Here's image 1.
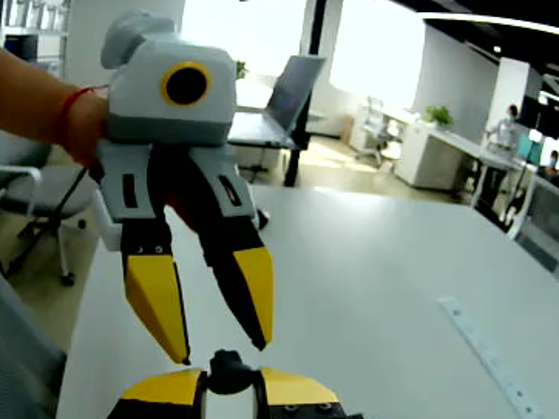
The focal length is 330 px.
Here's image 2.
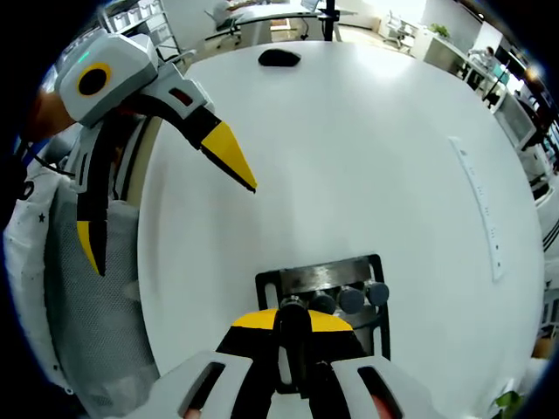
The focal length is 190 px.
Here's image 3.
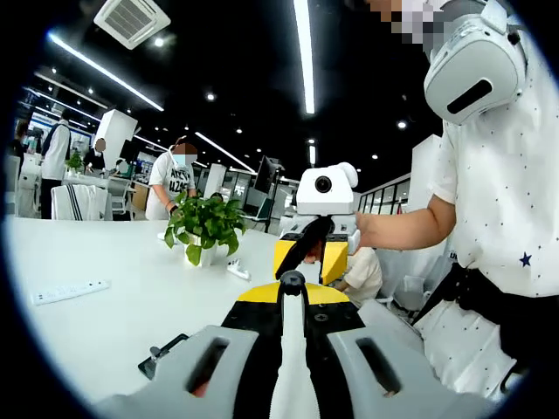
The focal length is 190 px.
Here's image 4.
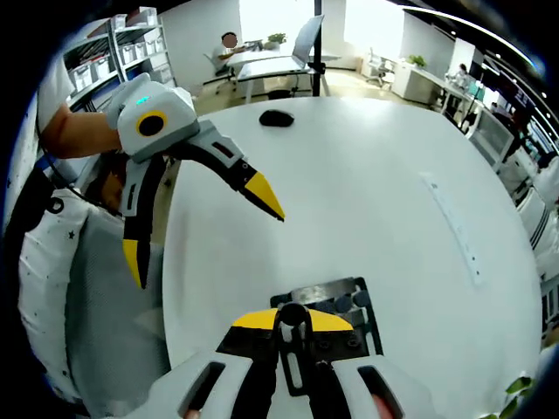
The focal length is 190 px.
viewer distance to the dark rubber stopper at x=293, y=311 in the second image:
115 mm
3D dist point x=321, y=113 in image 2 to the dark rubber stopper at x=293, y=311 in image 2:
269 mm
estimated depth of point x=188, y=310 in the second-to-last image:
368 mm
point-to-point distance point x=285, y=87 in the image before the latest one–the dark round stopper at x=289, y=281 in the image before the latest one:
3061 mm
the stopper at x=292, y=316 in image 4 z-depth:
118 mm
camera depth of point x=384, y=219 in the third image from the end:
200 mm
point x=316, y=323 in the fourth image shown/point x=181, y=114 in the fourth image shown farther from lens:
point x=181, y=114 in the fourth image shown
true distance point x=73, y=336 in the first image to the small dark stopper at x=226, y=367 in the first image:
297 mm
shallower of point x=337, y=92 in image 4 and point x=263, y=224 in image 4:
point x=263, y=224 in image 4
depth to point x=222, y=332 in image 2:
173 mm
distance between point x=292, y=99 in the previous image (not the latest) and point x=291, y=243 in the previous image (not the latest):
3191 mm
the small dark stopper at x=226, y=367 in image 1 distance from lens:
114 mm
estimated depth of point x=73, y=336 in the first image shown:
302 mm
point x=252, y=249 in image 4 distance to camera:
278 mm
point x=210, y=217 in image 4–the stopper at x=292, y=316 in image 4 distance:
249 mm
